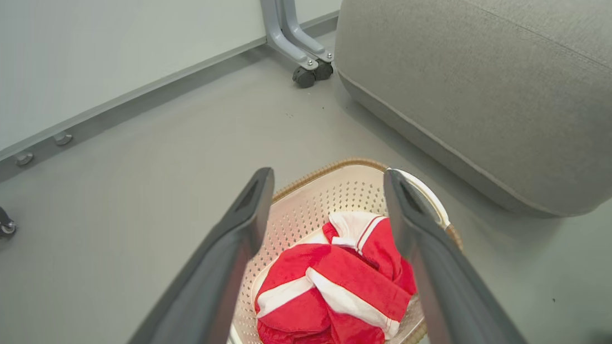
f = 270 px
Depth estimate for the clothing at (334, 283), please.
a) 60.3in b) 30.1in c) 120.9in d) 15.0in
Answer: d
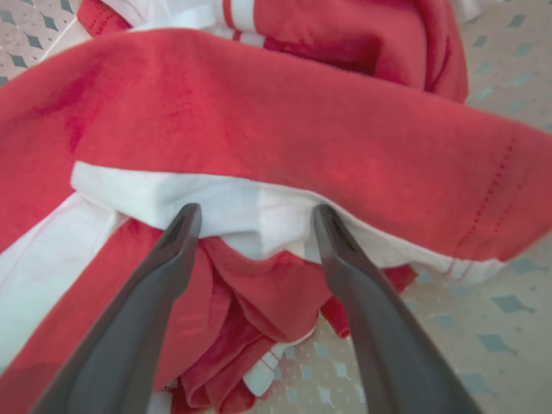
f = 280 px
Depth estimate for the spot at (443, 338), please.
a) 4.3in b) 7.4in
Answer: a
